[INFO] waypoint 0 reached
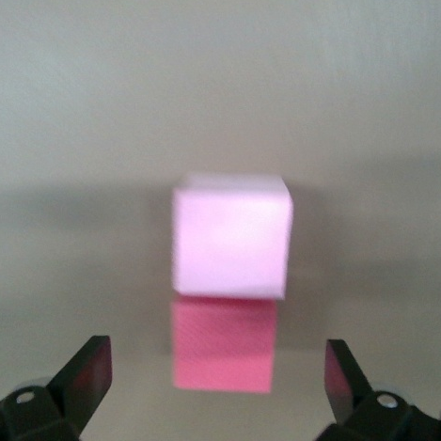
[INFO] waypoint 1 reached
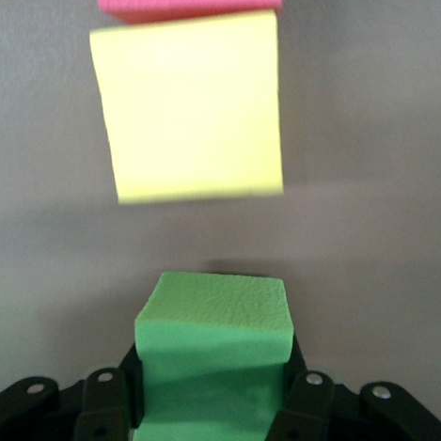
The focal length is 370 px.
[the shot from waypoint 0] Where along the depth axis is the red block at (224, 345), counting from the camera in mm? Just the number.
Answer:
220
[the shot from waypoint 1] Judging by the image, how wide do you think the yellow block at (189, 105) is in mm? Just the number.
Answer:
67
